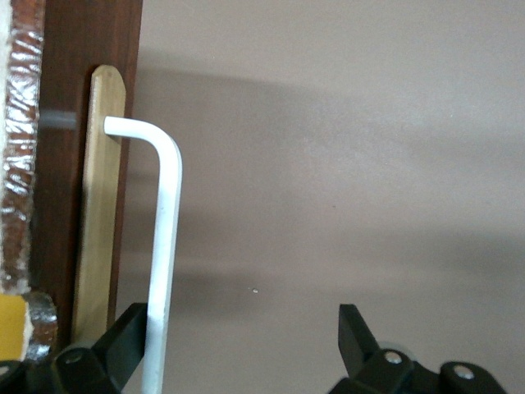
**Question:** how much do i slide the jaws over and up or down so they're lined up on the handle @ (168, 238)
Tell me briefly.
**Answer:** You point straight at the handle @ (168, 238) after moving 3.0 cm left and 4.9 cm up.

